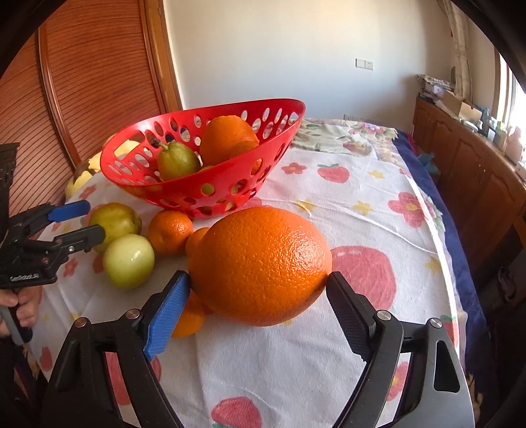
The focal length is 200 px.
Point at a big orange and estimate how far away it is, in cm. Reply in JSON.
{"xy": [260, 263], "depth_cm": 9.6}
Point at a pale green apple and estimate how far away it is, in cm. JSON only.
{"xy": [129, 261], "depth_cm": 14.5}
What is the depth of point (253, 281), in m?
0.094
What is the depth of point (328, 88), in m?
1.548
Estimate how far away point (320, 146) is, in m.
0.921
